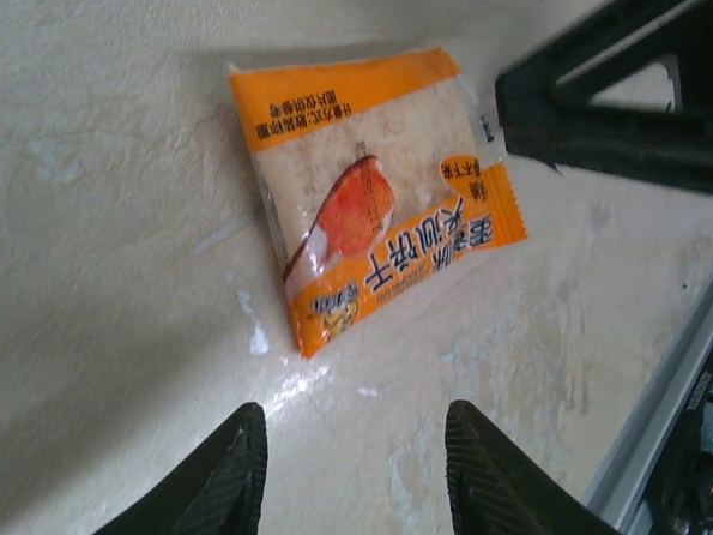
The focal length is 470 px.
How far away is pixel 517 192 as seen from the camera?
0.681ft

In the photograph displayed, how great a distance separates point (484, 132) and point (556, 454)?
0.159 metres

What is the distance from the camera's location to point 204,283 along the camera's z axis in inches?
4.74

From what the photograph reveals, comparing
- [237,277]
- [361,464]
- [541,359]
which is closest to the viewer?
[237,277]

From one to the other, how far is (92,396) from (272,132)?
0.242 feet

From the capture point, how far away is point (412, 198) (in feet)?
0.477

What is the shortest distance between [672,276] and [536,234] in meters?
0.177

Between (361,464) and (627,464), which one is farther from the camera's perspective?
(627,464)

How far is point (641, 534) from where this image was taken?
0.977ft

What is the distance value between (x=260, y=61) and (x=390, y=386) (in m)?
0.110

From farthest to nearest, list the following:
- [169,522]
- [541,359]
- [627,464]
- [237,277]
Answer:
[627,464] > [541,359] > [237,277] > [169,522]

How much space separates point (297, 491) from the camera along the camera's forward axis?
0.138 metres

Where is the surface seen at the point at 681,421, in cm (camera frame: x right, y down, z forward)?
(23.1, 10.9, 33.3)

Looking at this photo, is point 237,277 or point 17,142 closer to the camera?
point 17,142

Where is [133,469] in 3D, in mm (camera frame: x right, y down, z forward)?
(-53, 48, 110)

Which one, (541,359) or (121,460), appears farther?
(541,359)

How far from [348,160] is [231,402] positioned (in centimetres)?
7.3

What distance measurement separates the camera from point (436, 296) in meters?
0.175

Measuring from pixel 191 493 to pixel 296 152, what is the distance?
0.080 metres

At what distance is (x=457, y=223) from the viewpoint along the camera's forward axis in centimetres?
15.8

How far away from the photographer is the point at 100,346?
4.14 inches

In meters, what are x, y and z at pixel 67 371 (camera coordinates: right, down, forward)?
(-0.064, 0.023, 0.101)

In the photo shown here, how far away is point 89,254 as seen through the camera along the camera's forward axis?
104 millimetres
